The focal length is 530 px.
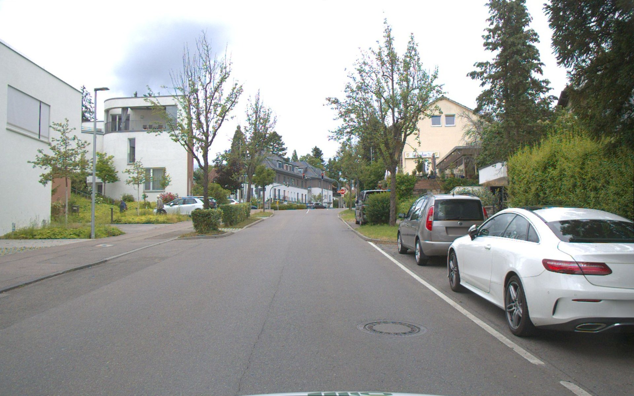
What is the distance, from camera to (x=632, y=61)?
29.1 ft

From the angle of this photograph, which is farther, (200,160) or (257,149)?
(257,149)

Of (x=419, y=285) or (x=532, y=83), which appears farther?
(x=532, y=83)

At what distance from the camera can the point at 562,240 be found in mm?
5786

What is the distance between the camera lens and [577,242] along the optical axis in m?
5.66

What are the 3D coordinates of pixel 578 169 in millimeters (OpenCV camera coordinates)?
(5795, -541, 12067)

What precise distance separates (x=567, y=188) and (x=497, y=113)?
959 centimetres

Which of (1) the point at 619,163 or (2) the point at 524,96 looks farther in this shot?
(2) the point at 524,96

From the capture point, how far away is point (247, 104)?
38754 mm

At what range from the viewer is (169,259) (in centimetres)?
1425

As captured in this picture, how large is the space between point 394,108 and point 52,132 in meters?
17.6

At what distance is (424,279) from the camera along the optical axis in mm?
10286

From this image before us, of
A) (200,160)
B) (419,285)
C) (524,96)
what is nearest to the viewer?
(419,285)

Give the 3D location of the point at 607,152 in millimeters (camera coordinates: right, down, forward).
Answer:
(6065, -863, 11347)

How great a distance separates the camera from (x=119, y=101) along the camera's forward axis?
54.8m

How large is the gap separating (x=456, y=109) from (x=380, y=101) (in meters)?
34.0

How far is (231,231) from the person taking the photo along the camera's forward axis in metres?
26.1

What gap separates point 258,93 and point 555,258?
3473cm

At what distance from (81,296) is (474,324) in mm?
6357

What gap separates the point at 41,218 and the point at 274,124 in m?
16.9

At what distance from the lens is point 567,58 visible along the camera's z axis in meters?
10.0

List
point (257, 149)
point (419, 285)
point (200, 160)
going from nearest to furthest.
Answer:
point (419, 285), point (200, 160), point (257, 149)

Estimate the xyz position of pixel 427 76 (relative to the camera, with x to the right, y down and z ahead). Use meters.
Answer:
(4.36, -4.68, 22.14)
